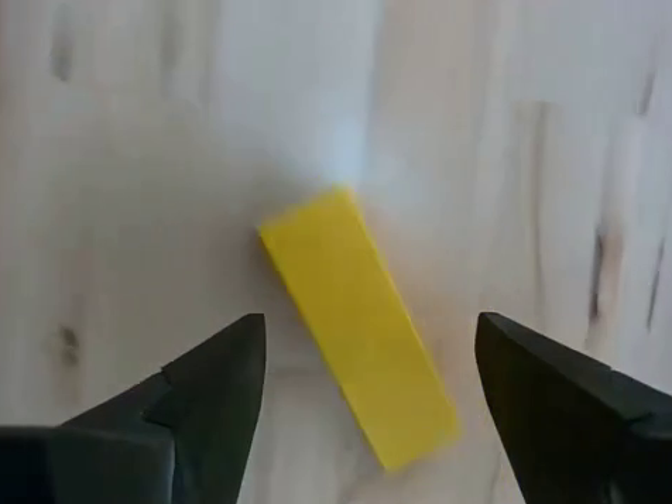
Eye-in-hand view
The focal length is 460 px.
[request] Could you work out how far sideways the hand has to go to line up with the yellow block at 318,242? [centimetres] Use signs: + is right.
[reply] -1.3
[request] Vertical misalignment, gripper frame, to the yellow block at 318,242: how much and which way? [centimetres] Use signs: + is down.
[reply] -2.0
[request] camera to the yellow block at 318,242 distance pls
[centimetres]
[reply] 11.2
